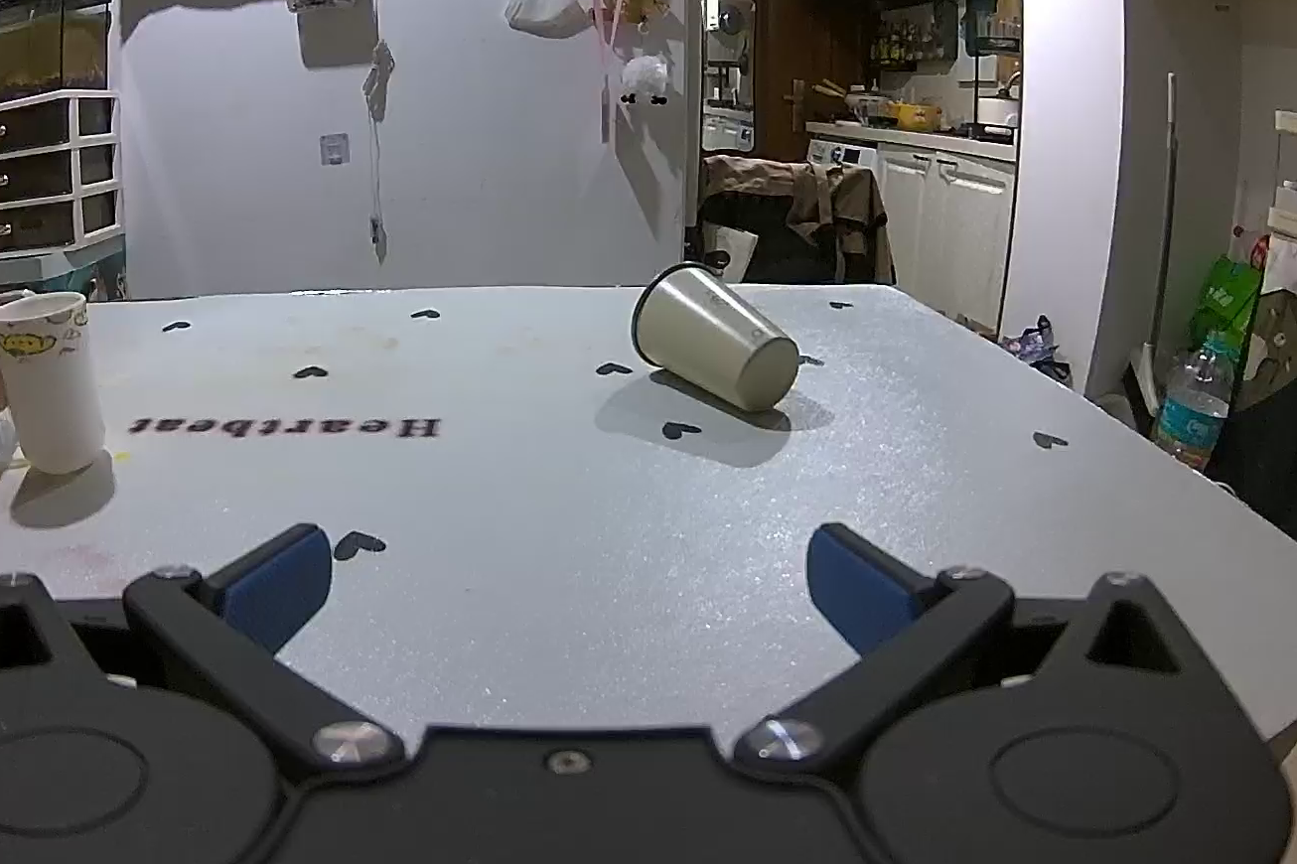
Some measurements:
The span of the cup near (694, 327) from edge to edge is 0.07 m.
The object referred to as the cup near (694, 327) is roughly 0.12 m long.
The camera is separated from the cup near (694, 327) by 0.50 m.
